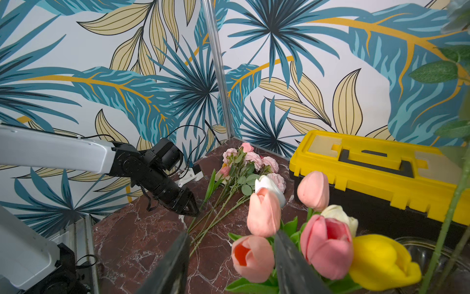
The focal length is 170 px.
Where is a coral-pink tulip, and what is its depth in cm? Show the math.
Location: (263, 219)
Edges: (248, 210), (280, 214)
Span in pixels = sqrt((280 - 248)^2 + (214 - 210)^2) = 32 px
Actual span ≈ 3.3 cm
Distance = focal length * actual span / span in pixels = 170 * 3.3 / 32 = 17.5 cm
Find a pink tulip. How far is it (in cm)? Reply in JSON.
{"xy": [325, 237], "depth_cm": 12.1}
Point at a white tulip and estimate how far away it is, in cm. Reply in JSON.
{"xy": [333, 211], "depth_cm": 16.3}
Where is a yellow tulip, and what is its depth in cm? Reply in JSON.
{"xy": [382, 268], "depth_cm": 12.0}
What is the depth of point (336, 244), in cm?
11.6
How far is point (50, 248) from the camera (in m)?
0.341
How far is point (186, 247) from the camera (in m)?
0.090
